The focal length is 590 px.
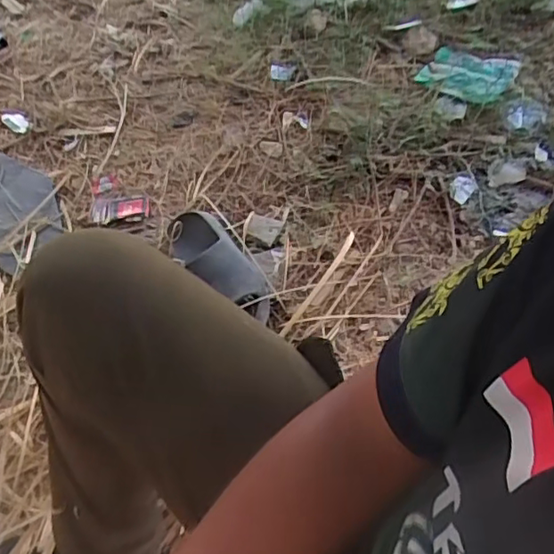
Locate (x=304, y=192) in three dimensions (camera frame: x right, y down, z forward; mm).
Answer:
(47, -144, 1009)

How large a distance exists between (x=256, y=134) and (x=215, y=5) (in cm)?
38.7

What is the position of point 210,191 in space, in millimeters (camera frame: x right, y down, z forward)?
(-117, -152, 1038)

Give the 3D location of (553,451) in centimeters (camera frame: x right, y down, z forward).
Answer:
(10.8, 6.8, 23.0)

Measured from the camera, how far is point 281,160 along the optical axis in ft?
3.46

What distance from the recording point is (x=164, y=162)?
1087 millimetres

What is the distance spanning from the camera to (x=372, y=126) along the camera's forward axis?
1030mm

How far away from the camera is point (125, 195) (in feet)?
3.44

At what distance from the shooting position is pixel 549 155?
980 mm

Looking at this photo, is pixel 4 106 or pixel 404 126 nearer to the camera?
pixel 404 126

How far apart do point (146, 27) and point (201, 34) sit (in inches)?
5.72

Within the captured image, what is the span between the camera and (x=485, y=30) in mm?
1170

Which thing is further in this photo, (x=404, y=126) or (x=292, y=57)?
(x=292, y=57)

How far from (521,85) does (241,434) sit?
906 millimetres

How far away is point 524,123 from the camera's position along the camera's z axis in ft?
3.40

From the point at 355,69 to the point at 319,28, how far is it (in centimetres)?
13.2

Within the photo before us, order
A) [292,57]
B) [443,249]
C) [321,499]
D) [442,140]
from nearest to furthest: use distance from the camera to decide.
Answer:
1. [321,499]
2. [443,249]
3. [442,140]
4. [292,57]

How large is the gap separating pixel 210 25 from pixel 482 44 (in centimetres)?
54.1

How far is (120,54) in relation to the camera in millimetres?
1220

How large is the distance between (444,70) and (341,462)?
93.2 centimetres

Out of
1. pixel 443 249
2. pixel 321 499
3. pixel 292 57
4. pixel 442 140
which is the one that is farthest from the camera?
pixel 292 57

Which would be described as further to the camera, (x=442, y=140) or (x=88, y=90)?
(x=88, y=90)

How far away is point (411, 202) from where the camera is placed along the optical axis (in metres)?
0.99
